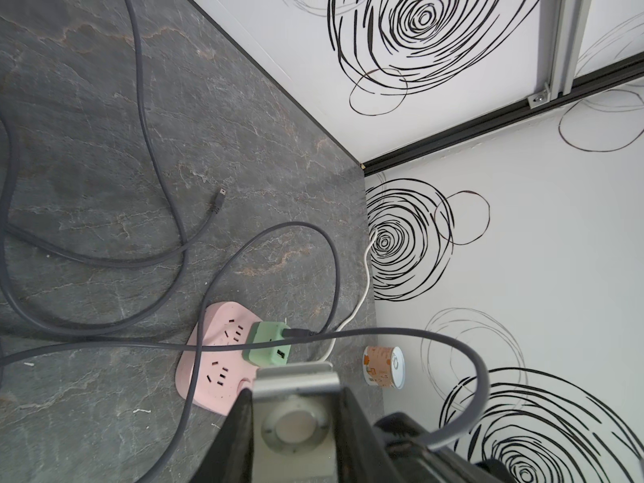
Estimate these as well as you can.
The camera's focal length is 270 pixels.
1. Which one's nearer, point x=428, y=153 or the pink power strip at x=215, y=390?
pink power strip at x=215, y=390
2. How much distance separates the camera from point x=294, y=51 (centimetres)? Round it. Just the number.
48
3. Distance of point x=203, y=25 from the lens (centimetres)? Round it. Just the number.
36
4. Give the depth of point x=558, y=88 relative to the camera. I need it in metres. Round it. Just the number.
0.57
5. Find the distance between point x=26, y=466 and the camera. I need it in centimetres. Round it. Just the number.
16
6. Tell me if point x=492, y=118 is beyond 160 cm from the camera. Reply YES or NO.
NO
